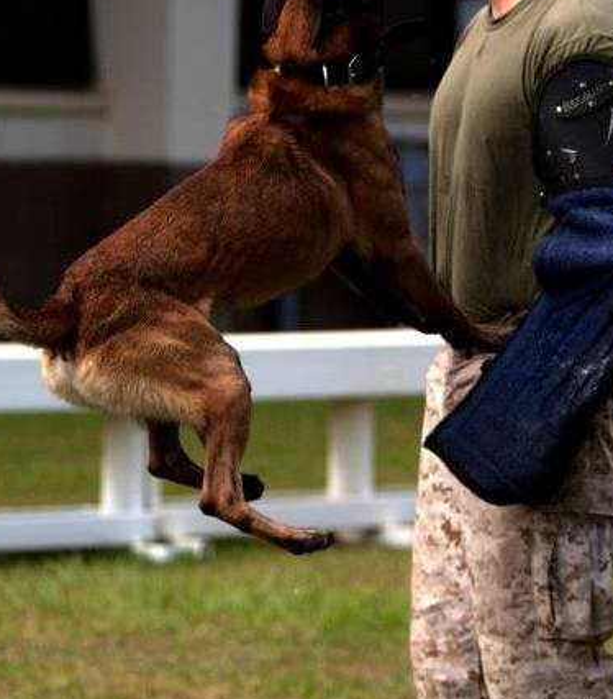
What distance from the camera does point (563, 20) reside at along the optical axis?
11.1 meters

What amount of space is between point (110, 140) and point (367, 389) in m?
16.3

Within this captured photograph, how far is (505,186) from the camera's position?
1143 centimetres

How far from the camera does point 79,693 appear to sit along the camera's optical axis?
1809 centimetres

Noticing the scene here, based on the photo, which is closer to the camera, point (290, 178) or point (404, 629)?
point (290, 178)

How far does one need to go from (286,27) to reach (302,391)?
1353cm

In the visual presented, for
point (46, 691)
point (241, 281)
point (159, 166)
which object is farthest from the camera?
point (159, 166)

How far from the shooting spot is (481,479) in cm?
1117

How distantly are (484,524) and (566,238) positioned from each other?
95 centimetres

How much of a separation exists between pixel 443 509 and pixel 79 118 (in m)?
28.2

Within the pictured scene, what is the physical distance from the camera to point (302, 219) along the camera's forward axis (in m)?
10.1

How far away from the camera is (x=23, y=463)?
98.9ft

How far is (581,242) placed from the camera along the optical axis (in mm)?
10873

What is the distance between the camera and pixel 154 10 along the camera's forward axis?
130ft

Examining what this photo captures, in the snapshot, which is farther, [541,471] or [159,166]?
[159,166]

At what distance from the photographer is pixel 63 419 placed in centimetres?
3423

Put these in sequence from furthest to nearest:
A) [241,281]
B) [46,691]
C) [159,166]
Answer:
[159,166], [46,691], [241,281]

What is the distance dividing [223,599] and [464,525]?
939 centimetres

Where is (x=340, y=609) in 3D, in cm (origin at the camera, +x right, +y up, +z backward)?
(12, -95, -2092)

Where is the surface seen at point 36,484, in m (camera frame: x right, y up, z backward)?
(-1.33, -0.67, -28.35)

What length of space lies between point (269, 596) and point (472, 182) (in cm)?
994

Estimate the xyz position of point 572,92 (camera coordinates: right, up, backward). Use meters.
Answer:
(0.51, 0.49, -10.93)
